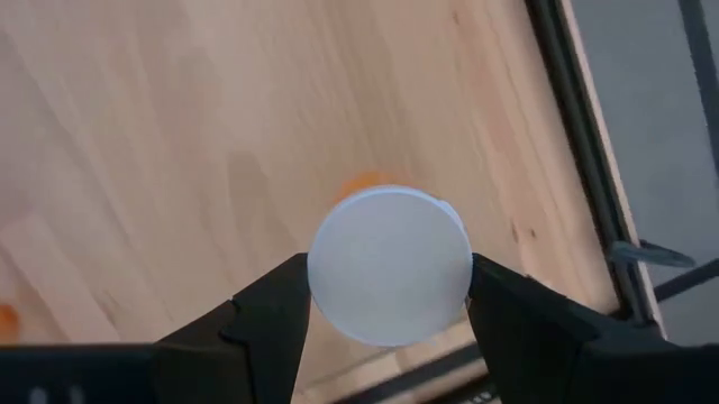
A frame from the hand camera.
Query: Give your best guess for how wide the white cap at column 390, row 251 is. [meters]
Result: Best guess: 0.043 meters.
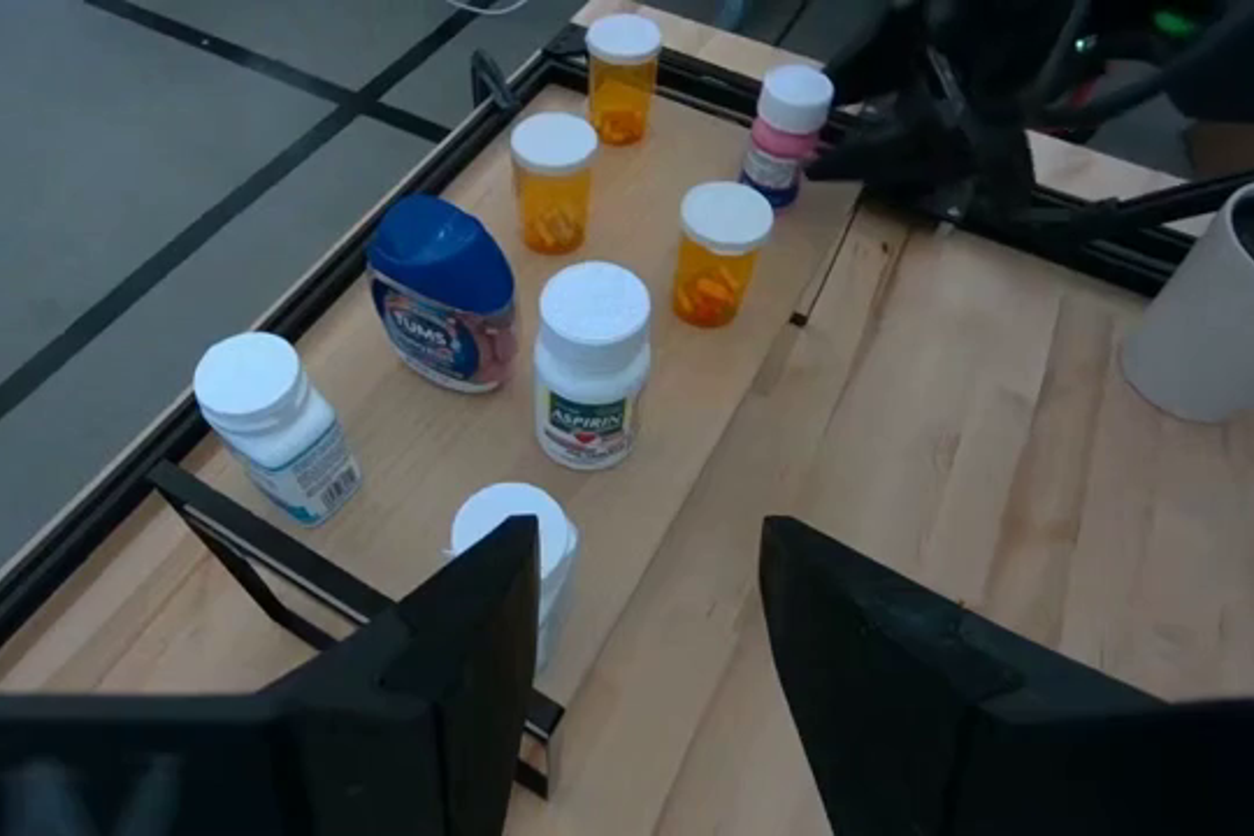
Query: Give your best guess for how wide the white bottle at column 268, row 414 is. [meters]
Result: Best guess: 0.039 meters.
